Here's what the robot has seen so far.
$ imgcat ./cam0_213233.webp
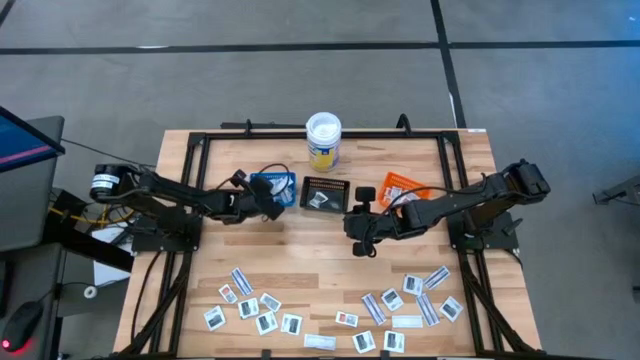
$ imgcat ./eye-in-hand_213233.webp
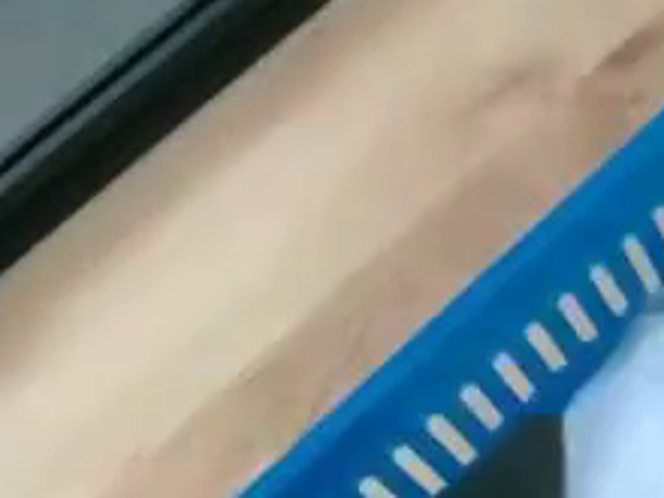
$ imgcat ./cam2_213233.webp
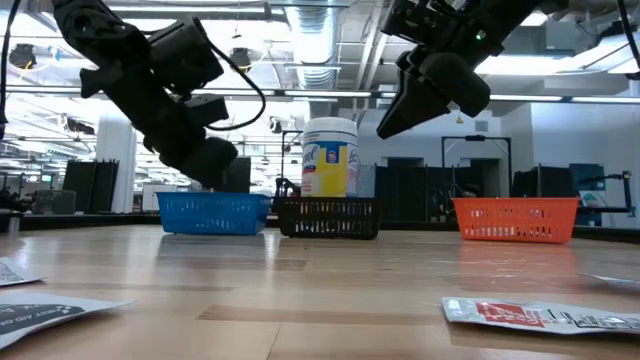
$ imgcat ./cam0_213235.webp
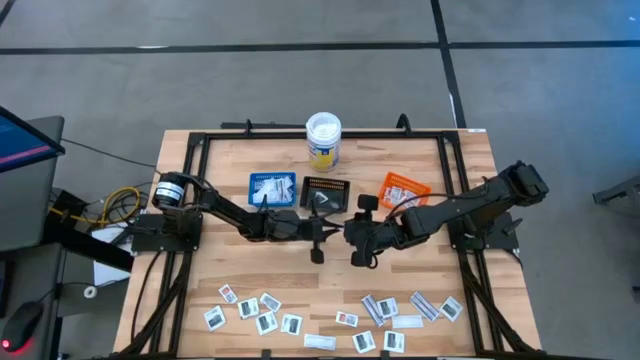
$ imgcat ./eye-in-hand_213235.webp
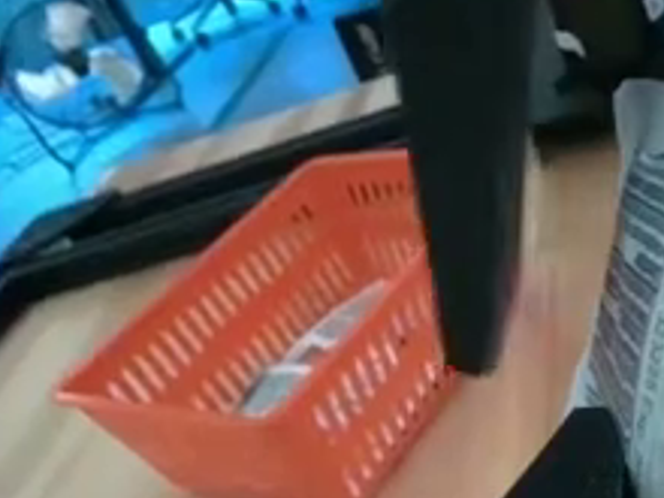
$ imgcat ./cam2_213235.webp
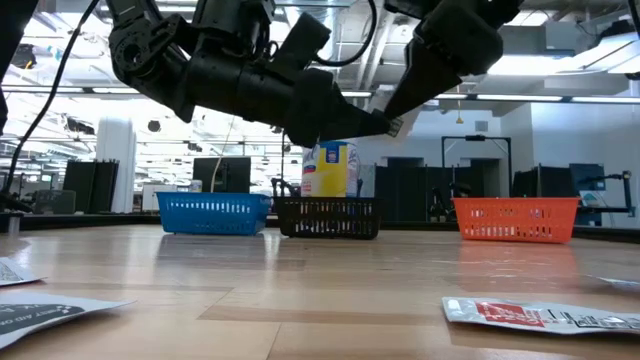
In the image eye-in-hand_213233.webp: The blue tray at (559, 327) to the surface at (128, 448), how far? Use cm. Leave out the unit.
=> 13.2
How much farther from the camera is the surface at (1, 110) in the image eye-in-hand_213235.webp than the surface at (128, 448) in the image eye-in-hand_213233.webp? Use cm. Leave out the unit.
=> 410.2
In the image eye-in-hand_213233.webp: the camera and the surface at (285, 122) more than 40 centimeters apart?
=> no
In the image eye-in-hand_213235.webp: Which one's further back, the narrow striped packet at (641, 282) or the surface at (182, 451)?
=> surface at (182, 451)
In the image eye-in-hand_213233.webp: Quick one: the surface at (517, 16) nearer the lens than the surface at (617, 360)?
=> no
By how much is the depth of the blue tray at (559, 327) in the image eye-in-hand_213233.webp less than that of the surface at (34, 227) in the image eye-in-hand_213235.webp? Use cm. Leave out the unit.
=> 51.3
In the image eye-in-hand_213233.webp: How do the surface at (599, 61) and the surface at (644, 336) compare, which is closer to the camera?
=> surface at (644, 336)
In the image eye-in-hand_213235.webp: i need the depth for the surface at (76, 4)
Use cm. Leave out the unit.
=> 423.1
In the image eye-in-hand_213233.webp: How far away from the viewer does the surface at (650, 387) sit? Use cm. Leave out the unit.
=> 14.0
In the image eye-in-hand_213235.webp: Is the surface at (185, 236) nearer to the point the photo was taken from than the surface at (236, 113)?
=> yes
